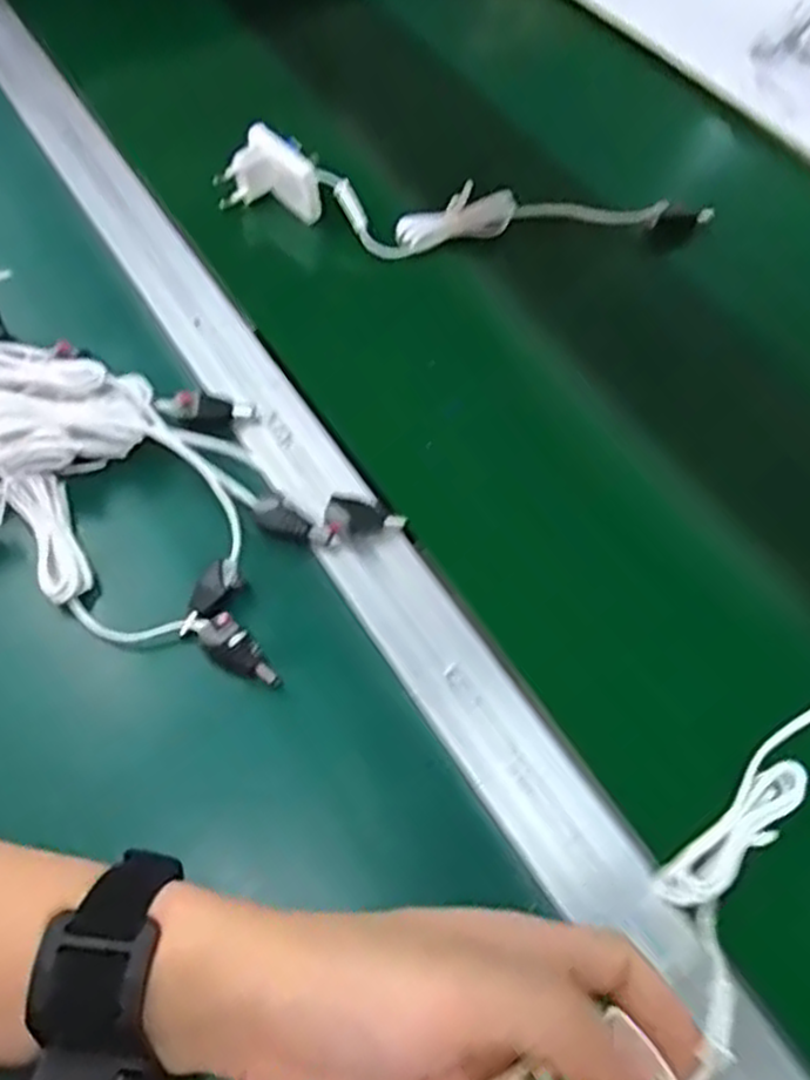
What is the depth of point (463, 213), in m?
0.52
